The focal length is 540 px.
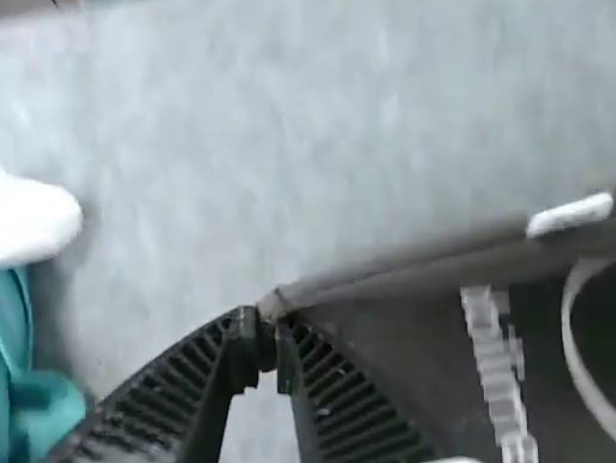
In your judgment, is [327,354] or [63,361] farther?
[63,361]

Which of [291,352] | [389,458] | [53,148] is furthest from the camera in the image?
[53,148]

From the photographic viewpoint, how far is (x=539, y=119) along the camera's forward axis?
25.2cm

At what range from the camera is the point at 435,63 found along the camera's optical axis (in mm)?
266

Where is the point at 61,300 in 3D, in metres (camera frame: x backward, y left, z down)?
(-0.253, 0.115, 0.032)

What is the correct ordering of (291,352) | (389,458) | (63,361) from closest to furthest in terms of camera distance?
(389,458) → (291,352) → (63,361)

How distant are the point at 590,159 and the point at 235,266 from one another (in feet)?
0.533

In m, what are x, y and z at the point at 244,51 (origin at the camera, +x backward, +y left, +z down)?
(-0.280, 0.033, -0.093)

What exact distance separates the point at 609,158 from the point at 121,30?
0.249m

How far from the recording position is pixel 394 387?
9.7cm

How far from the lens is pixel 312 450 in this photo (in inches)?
3.32

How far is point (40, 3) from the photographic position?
1.447 metres

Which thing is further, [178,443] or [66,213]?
[66,213]

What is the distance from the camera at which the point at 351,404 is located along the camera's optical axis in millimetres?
93

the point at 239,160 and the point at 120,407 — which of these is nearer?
the point at 120,407

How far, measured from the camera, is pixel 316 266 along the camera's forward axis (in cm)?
24.4

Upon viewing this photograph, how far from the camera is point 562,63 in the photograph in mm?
258

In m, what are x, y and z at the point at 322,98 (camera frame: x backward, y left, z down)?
(-0.267, -0.007, -0.065)

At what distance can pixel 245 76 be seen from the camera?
0.276 metres

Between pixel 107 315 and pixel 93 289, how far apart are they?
0.049 ft

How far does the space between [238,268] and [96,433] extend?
0.163 meters

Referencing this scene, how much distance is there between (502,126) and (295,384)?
19.2 cm

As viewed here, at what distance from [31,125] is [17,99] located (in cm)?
1.9
